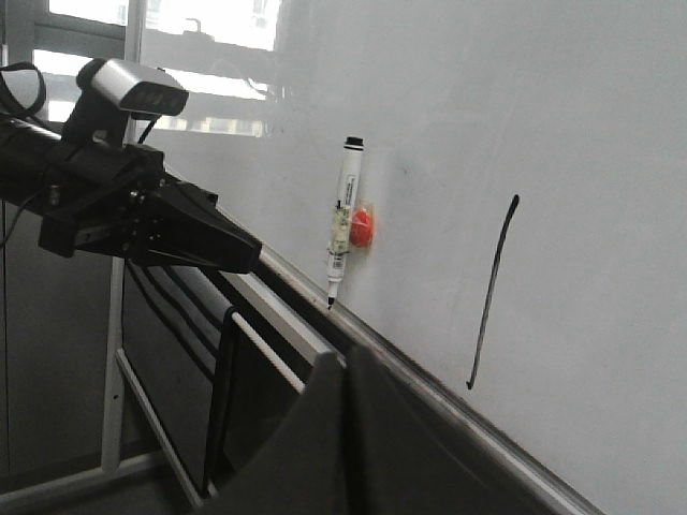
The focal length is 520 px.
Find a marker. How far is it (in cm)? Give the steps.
Location: (349, 177)
Edges: (329, 308), (355, 137)
Span in pixels = √((355 - 329)² + (308 - 137)²) = 173 px
True span ≈ 14.0 cm
Depth = focal length × true span / span in pixels = 520 × 14.0 / 173 = 42.1 cm
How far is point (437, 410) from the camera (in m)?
0.365
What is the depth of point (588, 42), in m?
0.269
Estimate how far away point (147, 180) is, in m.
0.336
